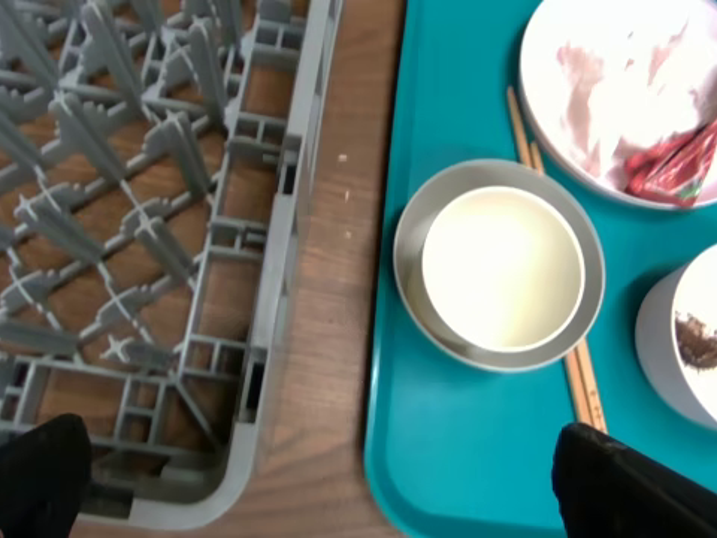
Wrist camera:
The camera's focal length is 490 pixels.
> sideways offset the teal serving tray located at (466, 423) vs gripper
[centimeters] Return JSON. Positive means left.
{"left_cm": -8.6}
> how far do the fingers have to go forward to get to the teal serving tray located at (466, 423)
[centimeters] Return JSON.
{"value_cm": 15.1}
